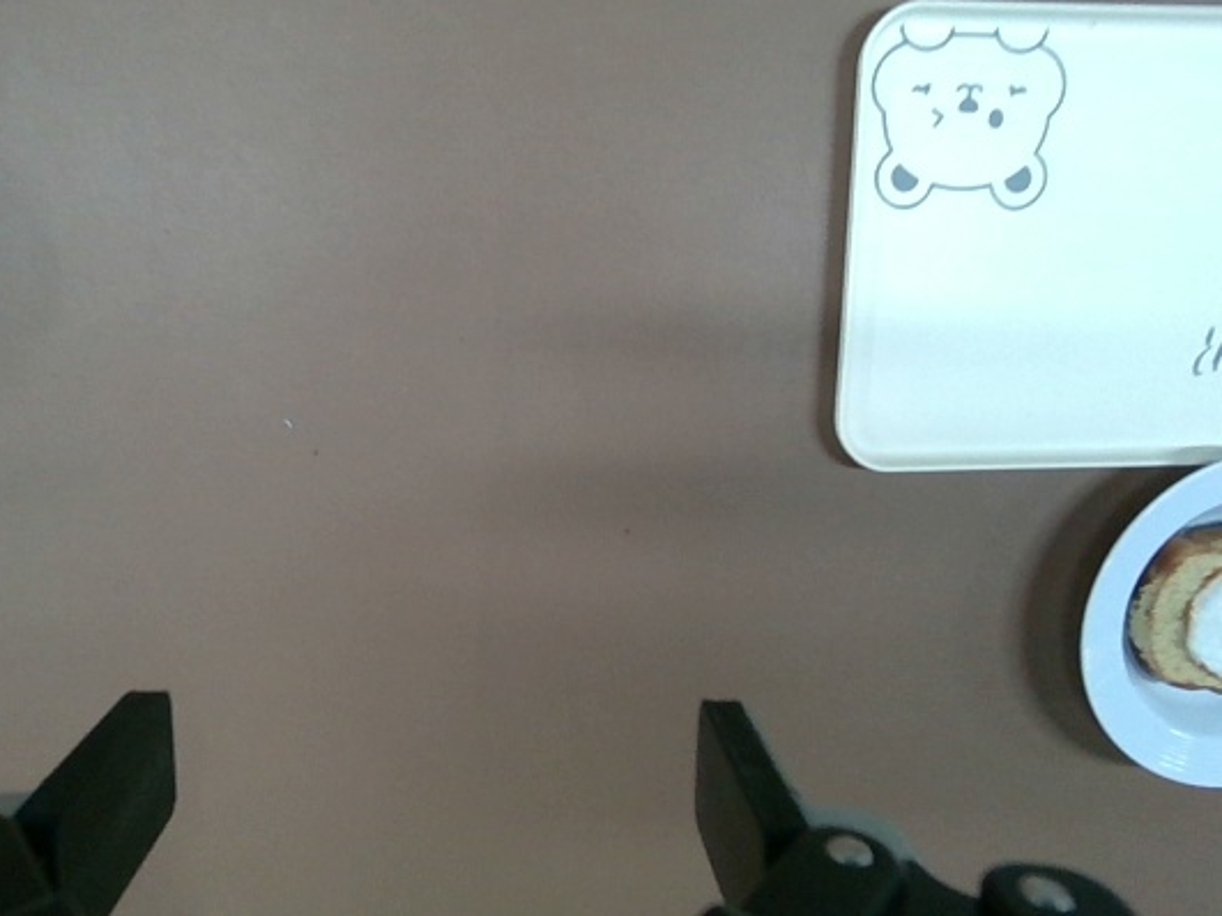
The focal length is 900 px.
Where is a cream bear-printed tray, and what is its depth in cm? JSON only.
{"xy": [1034, 261], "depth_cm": 52.5}
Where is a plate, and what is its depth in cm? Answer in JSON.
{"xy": [1167, 728], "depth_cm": 55.6}
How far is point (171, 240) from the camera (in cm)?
48.9
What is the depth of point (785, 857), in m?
0.107
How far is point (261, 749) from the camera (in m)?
0.542
